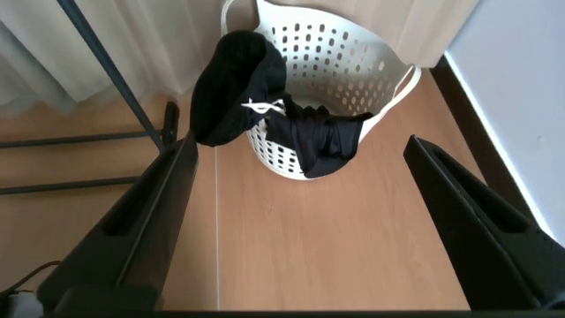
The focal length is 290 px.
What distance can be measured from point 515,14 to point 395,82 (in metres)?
0.43

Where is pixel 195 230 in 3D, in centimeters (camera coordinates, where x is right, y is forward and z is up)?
(-23.3, 78.6, -19.5)

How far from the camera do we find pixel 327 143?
21.96 inches

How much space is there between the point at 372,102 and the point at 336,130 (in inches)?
11.18

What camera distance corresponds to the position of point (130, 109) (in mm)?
985

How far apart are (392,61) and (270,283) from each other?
2.050 feet

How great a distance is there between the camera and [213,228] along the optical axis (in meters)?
0.79

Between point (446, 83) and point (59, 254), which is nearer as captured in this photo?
point (59, 254)

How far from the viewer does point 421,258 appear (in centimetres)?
76.9

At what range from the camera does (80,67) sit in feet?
2.92

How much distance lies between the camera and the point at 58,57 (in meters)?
0.83

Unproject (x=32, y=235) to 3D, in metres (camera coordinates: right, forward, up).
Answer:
(-0.672, 0.769, -0.205)

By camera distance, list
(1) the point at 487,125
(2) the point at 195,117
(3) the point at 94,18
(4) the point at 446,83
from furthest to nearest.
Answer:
(4) the point at 446,83 → (1) the point at 487,125 → (3) the point at 94,18 → (2) the point at 195,117

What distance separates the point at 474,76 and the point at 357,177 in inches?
19.82

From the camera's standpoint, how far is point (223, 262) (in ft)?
2.46

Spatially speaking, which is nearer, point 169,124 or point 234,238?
point 234,238

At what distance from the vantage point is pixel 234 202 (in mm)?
828

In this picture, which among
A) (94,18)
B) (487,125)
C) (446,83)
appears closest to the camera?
(94,18)

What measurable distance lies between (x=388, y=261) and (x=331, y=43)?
0.62 meters

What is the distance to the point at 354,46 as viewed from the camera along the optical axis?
0.78 m

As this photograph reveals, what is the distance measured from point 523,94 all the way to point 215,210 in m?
0.89

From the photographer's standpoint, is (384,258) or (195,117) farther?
(384,258)

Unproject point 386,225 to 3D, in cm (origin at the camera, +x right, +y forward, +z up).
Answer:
(29.8, 80.8, -18.6)
